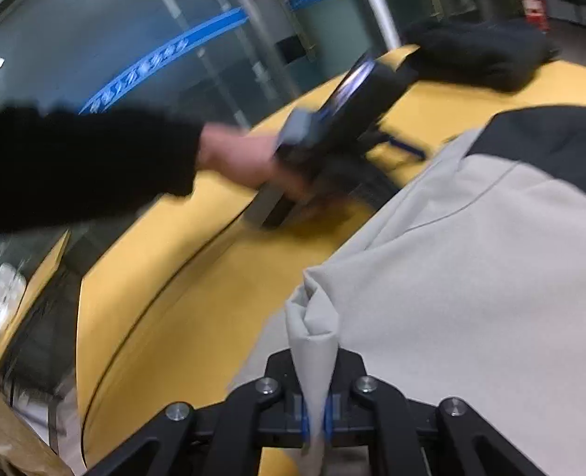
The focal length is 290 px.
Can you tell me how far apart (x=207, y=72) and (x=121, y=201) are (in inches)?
55.77

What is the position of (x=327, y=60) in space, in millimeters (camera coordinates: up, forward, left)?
(1619, 2226, -285)

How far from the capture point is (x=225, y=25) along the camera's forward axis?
1226 mm

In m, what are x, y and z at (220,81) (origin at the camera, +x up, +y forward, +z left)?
(0.879, 1.396, 0.415)

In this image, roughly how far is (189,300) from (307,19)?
8.210 ft

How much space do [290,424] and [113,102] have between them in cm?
160.0

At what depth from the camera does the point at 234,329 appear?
0.241 metres

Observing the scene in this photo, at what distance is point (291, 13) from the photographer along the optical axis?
6.174 feet

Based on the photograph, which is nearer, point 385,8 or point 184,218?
point 184,218

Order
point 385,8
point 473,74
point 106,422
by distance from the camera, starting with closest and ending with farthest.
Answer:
point 106,422, point 473,74, point 385,8

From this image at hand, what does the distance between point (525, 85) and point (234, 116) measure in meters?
1.503

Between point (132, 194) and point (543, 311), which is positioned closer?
point (543, 311)

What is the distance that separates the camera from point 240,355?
0.220m

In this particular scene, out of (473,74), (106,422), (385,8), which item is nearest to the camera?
(106,422)

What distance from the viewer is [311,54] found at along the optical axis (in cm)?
219.4

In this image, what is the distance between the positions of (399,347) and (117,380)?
0.312 m

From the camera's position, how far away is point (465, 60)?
33.7 cm

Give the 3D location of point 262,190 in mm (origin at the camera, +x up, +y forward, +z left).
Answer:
(45, 264, 28)

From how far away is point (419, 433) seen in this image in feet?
0.197

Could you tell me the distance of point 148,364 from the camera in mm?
258

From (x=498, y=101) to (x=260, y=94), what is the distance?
148.8 cm

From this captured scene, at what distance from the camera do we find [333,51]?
6.857 ft

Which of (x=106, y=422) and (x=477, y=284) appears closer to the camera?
(x=477, y=284)
